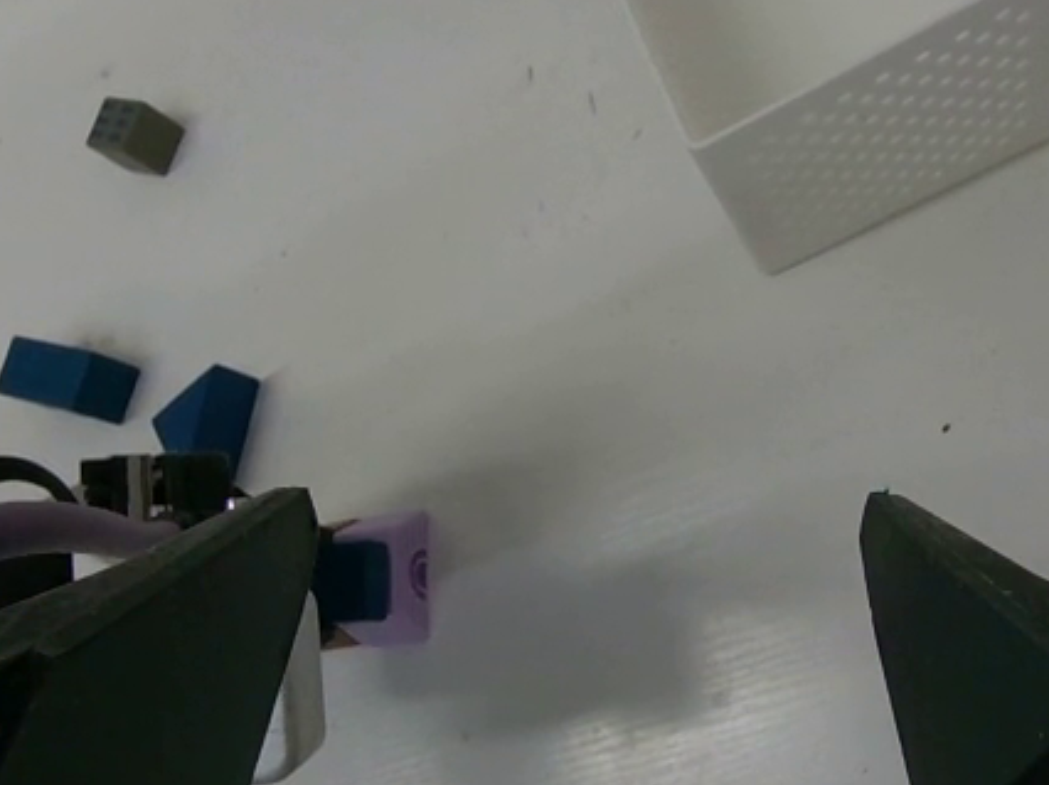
- the dark blue block at 52,375 longest visible dimension: 6.2 centimeters
- the dark blue block at 52,375 - width: 3.0 centimeters
- the dark blue block at 52,375 depth (from camera): 45.3 centimeters
